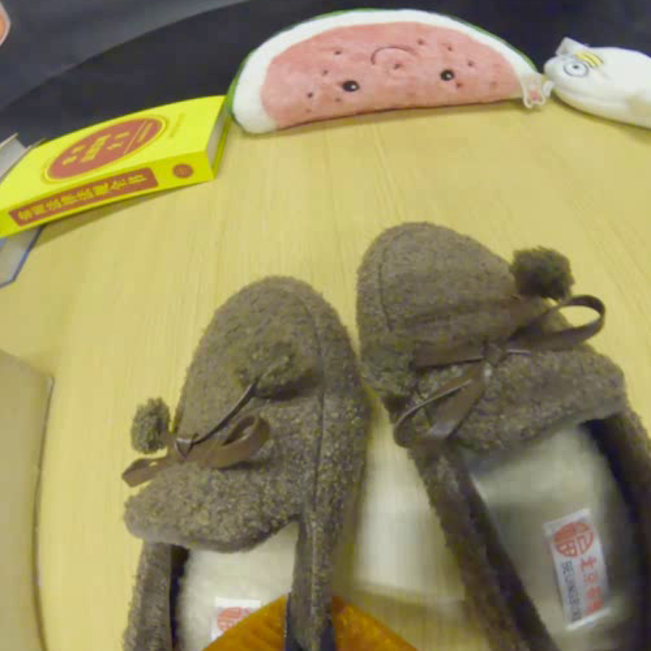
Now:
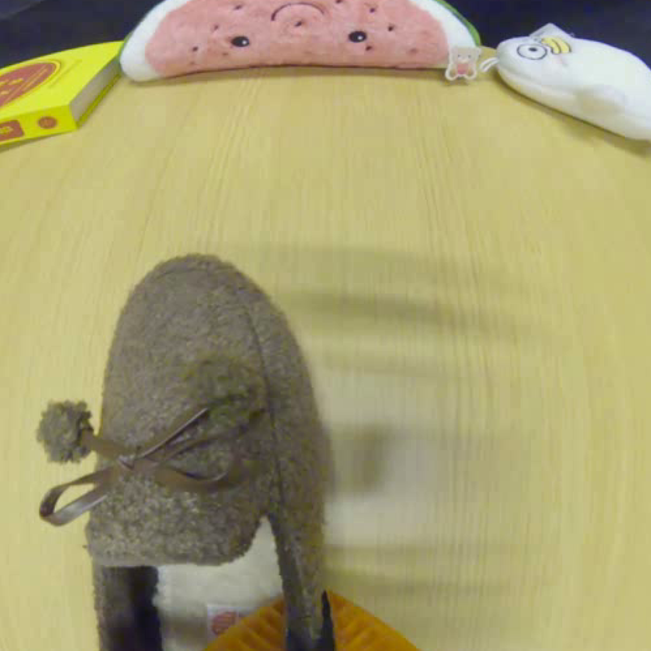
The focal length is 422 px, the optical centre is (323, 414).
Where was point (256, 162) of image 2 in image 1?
[422, 190]
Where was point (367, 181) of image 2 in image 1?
[523, 199]
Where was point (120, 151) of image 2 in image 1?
[278, 190]
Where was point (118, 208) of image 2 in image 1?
[305, 235]
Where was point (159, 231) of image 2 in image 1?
[361, 251]
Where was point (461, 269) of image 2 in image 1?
[624, 261]
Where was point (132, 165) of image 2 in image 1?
[299, 200]
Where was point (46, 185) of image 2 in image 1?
[206, 224]
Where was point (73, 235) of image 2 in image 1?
[264, 262]
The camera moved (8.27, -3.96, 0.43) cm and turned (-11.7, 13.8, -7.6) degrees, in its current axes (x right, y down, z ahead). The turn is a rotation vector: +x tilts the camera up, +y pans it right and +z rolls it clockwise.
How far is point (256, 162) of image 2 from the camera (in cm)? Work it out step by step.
In image 1: (422, 190)
Lens distortion: too large to triangulate
Depth by eye ~ 22.1 cm
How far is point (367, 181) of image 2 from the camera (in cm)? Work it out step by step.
In image 1: (523, 199)
Lens distortion: too large to triangulate
Depth by eye ~ 22.1 cm
